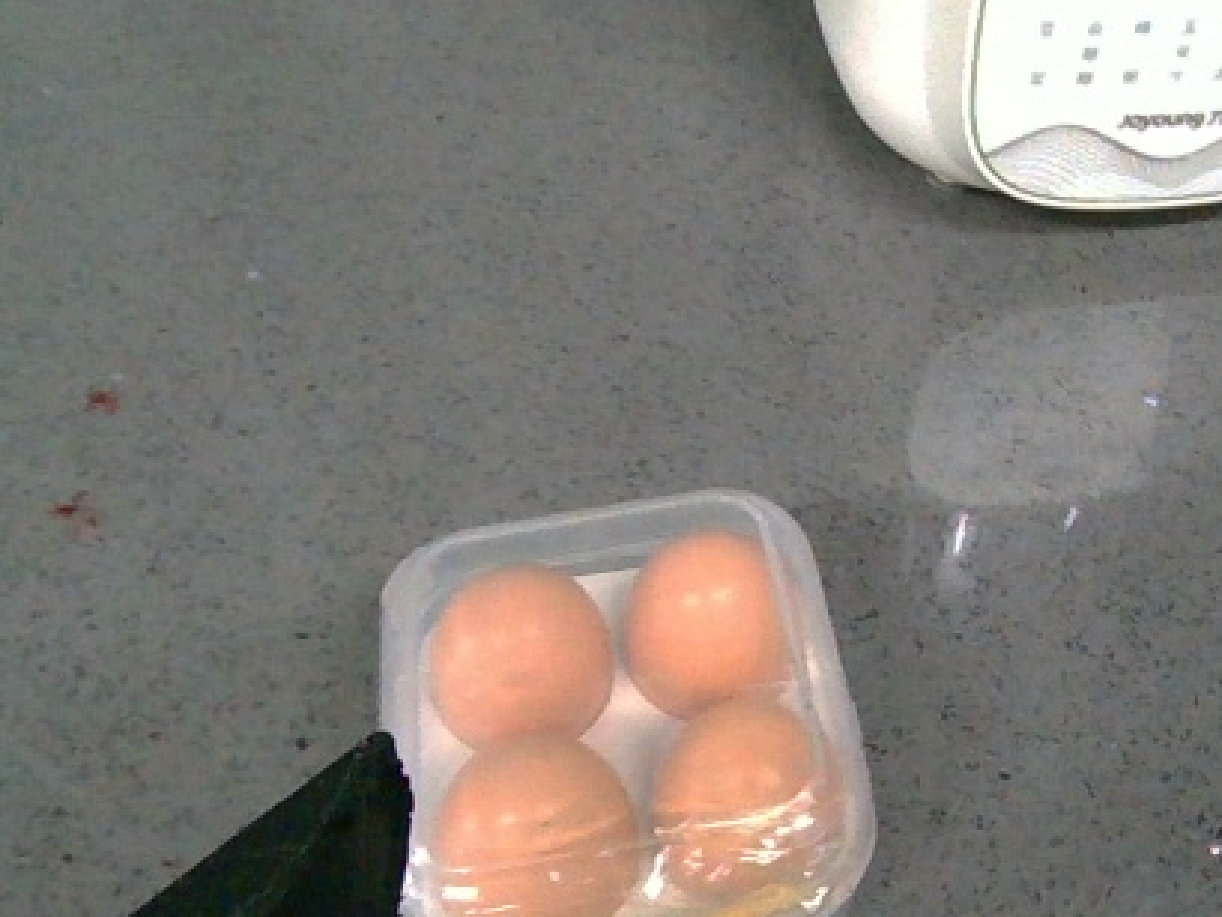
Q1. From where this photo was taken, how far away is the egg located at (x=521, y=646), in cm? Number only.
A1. 26.0

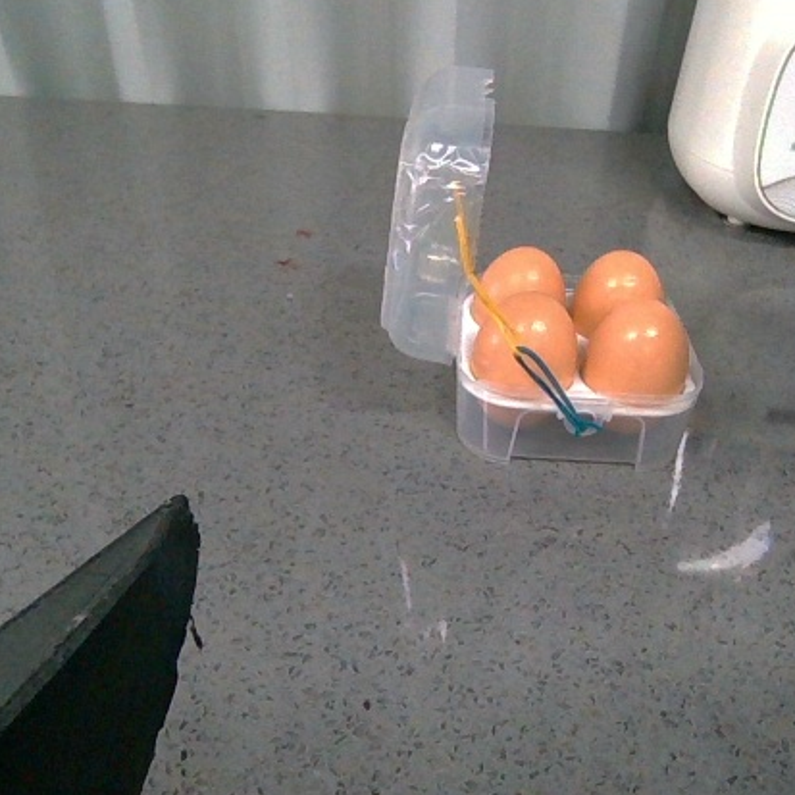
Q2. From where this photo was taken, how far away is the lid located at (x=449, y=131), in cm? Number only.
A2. 26.1

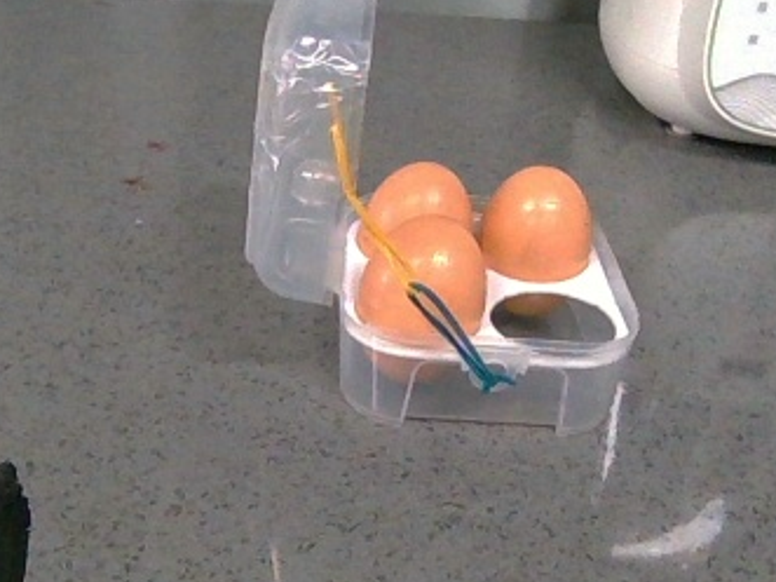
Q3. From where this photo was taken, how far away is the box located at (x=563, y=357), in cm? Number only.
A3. 30.1

